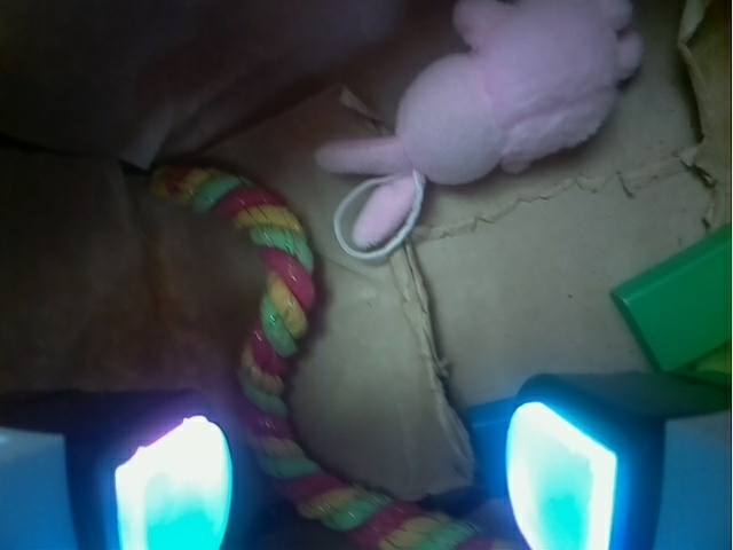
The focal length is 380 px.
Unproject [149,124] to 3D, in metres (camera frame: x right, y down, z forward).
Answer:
(-0.071, -0.055, 0.130)

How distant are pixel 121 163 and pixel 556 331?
168mm

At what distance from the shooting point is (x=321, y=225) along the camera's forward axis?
148mm

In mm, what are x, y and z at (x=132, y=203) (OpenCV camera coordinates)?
(-83, -29, 141)

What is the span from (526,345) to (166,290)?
5.56 inches

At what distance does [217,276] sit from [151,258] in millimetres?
26

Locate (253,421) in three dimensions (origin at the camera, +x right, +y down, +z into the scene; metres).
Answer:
(-0.037, 0.056, 0.147)

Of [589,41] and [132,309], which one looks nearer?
[589,41]

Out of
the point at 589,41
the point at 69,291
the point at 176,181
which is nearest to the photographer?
the point at 589,41

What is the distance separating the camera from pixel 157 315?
0.482 feet

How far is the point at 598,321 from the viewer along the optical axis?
0.416 feet

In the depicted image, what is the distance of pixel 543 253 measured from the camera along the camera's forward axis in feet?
0.431

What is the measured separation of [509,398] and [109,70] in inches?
6.66

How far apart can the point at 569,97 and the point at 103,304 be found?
0.518 ft

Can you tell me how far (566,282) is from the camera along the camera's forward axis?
130 millimetres

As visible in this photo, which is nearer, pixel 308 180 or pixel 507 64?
pixel 507 64

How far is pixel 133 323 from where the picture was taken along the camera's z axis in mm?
136

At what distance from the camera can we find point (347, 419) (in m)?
0.150

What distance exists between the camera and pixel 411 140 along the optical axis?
4.41 inches

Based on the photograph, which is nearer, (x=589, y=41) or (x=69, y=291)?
(x=589, y=41)

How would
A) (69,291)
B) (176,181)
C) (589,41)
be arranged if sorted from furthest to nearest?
(176,181) > (69,291) > (589,41)

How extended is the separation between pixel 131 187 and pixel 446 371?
0.454 feet

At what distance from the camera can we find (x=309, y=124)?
139mm
